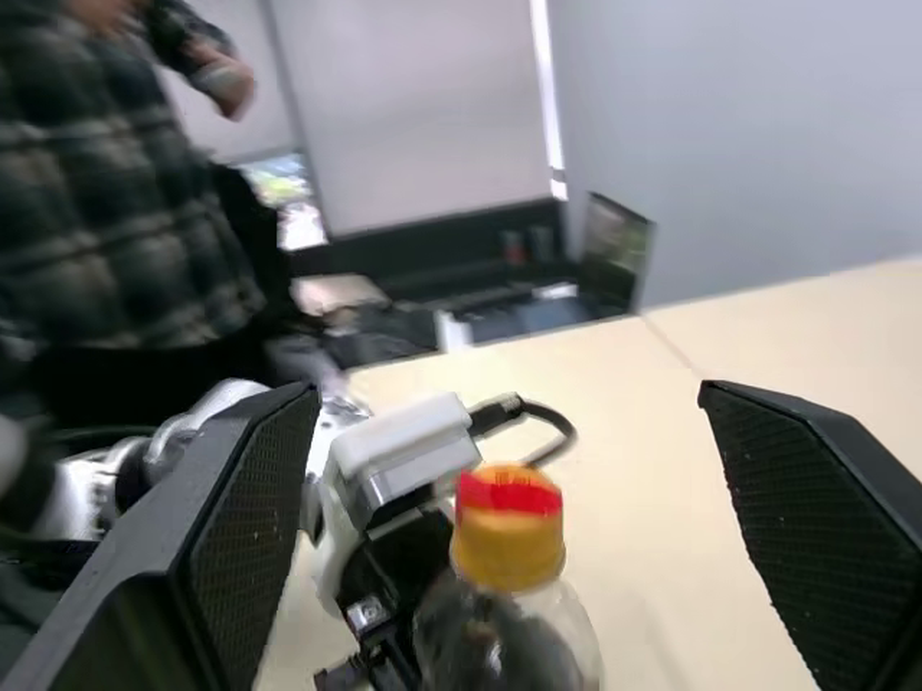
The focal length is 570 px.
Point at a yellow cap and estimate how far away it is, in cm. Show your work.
Position in the image: (507, 540)
Opposite edges: (455, 528), (562, 528)
Size in pixels = 562 - 455 = 107 px
Physical size ≈ 2.7 cm
Distance = focal length * physical size / size in pixels = 570 * 2.7 / 107 = 14.4 cm
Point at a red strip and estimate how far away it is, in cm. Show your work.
Position in the image: (471, 500)
Opposite edges: (456, 490), (561, 498)
Size in pixels = sqrt((561 - 456)^2 + (498 - 490)^2) = 105 px
Physical size ≈ 2.7 cm
Distance = focal length * physical size / size in pixels = 570 * 2.7 / 105 = 14.7 cm
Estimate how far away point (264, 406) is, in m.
0.082
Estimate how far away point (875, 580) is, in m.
0.062
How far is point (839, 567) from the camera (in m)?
0.067
